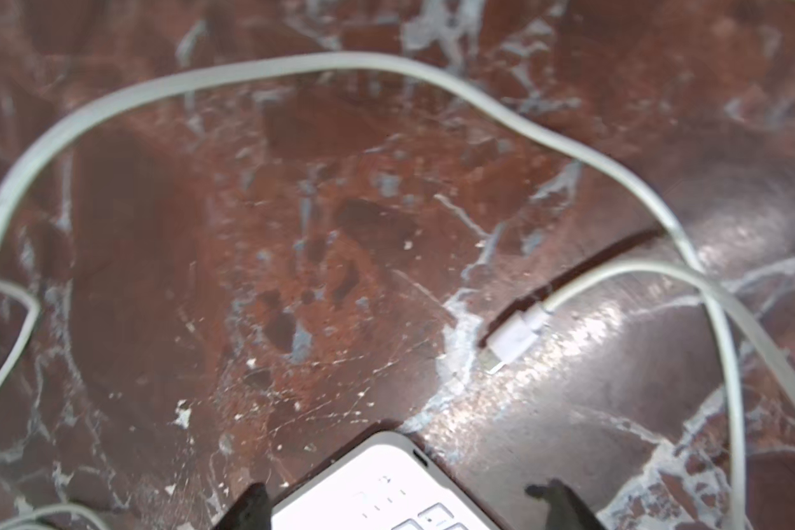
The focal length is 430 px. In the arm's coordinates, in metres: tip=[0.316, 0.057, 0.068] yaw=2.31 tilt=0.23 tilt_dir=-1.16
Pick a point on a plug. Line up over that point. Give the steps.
Plug: at (512, 334)
Going straight down, the gripper lands at: (446, 340)
Offset right in the picture ≈ 0.022 m
Offset up in the picture ≈ 0.007 m
Picture right, in the arm's axes = (cos(yaw), sin(yaw)) = (cos(2.31), sin(2.31)) = (-0.674, 0.739)
Picture up, in the arm's axes = (-sin(yaw), cos(yaw)) = (-0.739, -0.674)
Move = offset right × picture right + offset up × picture up = 0.022 × (-0.674, 0.739) + 0.007 × (-0.739, -0.674) = (-0.020, 0.012) m
Goal = tip + move = (0.316, 0.057) + (-0.020, 0.012) = (0.296, 0.069) m
Distance to move = √((-0.020)² + 0.012²) = 0.023 m
Lined up to begin with (within 0.02 m)? 0.023 ≥ 0.02, so no
